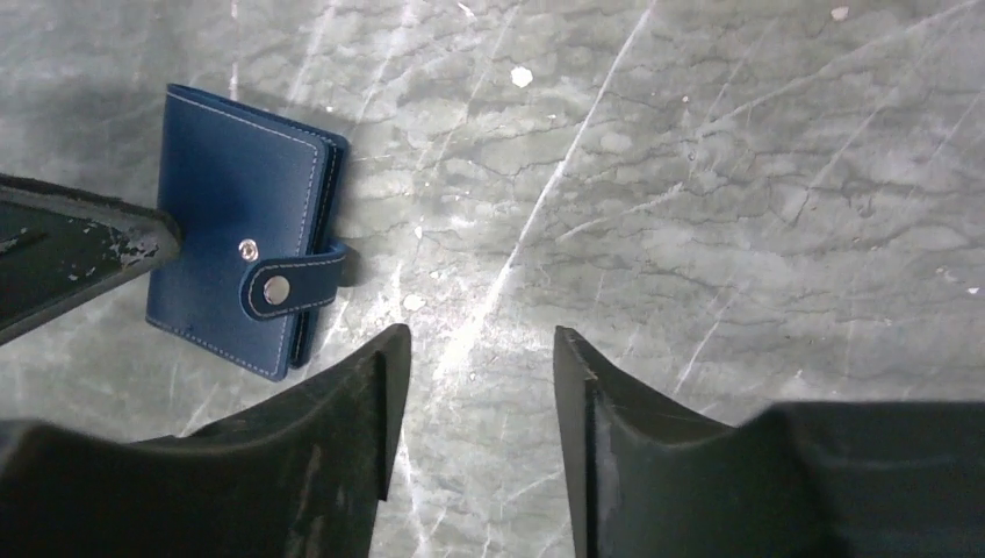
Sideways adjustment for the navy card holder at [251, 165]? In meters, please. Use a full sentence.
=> Laterally, the navy card holder at [251, 165] lies away from the gripper tips by 0.090 m to the left.
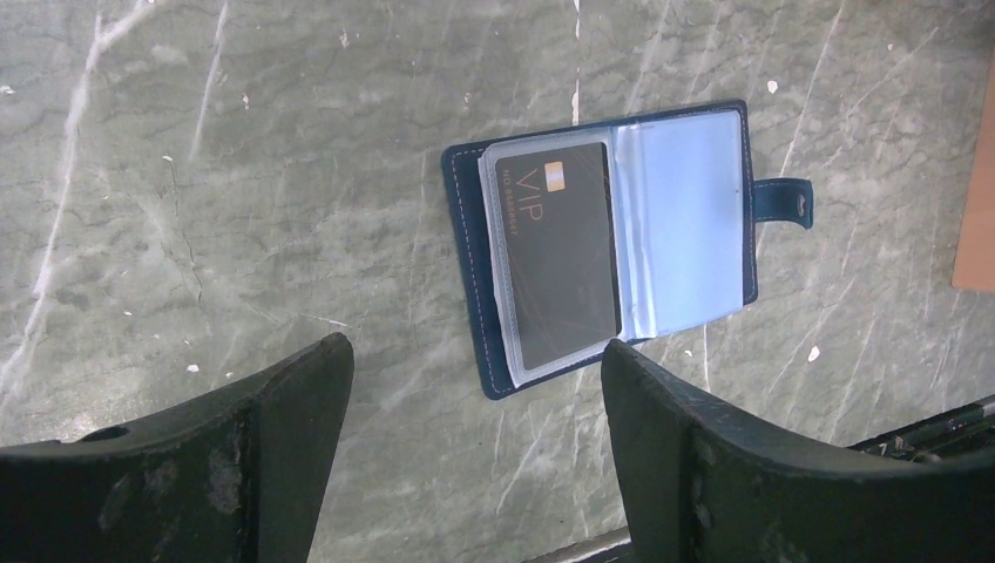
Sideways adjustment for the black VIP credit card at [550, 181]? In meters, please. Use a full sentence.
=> Laterally, the black VIP credit card at [550, 181] lies away from the gripper tips by 0.027 m to the right.
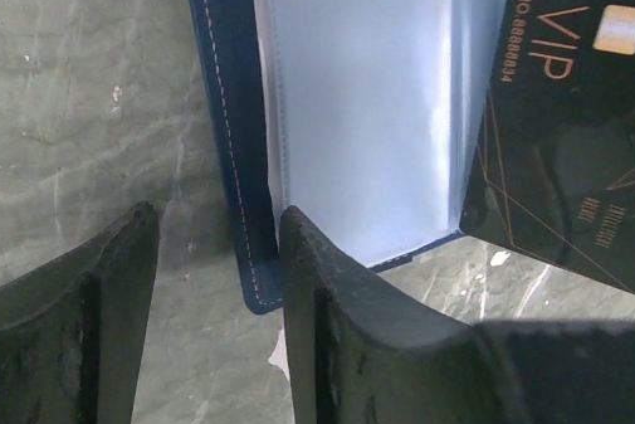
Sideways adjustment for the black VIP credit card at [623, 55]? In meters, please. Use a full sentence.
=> Laterally, the black VIP credit card at [623, 55] lies away from the gripper tips by 0.099 m to the right.
